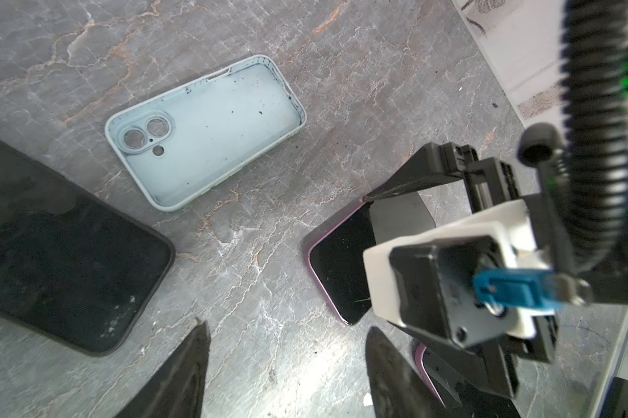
Which way, left or right, would I slide the gripper in a photo edit to move it away from the black phone at (26, 228)? -> right
A person stands in front of the camera, facing it. Which of their hands, right or left, is nearer to the black phone at (26, 228)? -> right
Would you be wrong to say the pale blue phone case at (206, 134) is in neither the centre nor the left of the picture? -> yes
